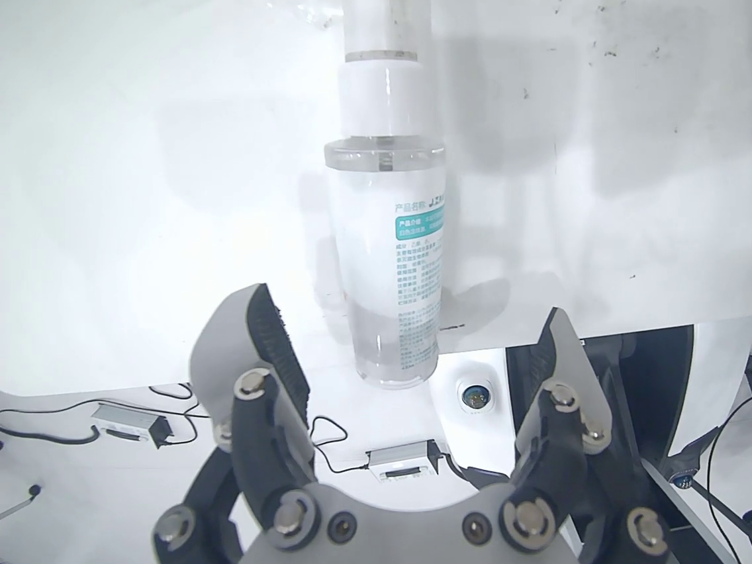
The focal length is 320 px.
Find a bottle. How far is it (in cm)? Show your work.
Position in the image: (386, 184)
Edges: (333, 172), (444, 167)
Apparent size = sqrt((444 - 333)**2 + (172 - 167)**2) = 111 px
Real size ~ 3.3 cm
Distance = focal length * real size / apparent size = 320 * 3.3 / 111 = 9.5 cm
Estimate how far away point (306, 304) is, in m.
0.157
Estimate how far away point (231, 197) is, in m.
0.129
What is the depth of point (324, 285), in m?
0.151
